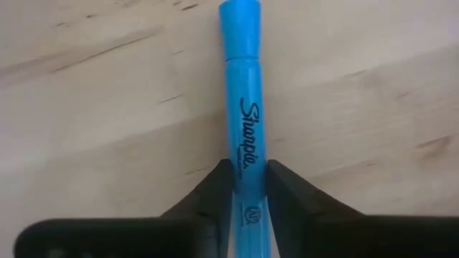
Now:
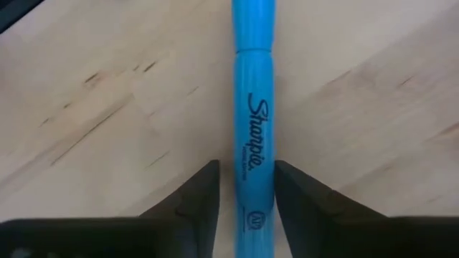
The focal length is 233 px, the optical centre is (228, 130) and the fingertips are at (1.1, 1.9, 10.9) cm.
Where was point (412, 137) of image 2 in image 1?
[396, 143]
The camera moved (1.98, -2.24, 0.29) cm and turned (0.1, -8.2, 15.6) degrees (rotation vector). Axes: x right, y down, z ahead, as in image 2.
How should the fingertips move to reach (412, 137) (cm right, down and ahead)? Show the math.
In image 1: (396, 143)
Lens distortion: small
Corrected for the turn = (396, 143) rotated by (-0.1, 8.2, -15.6) degrees = (449, 89)
Disparity in y = 89 − 137 = -48 px
Pixels from centre = 89 − 130 = -41 px
Depth = (focal length × move down − pixels from centre × move ahead) ÷ disparity = (233 × (-2.24) − (-41) × 0.29) ÷ (-48) = (-521.92 − (-11.89)) ÷ (-48) = -510.03 ÷ (-48) = 10.6 cm
Right of the camera = (x − centre x) × depth ÷ focal length = (412 − 228) × 10.6 ÷ 233 = 8.4 cm
Down from the camera = (y − centre y) × depth ÷ focal length = (137 − 130) × 10.6 ÷ 233 = 0.3 cm
From the fingertips = (right, down, depth) − fingertips = (8.4, 0.3, 10.6) − (1.1, 1.9, 10.9) = (7.3, -1.6, -0.3) cm
Between the fingers? no
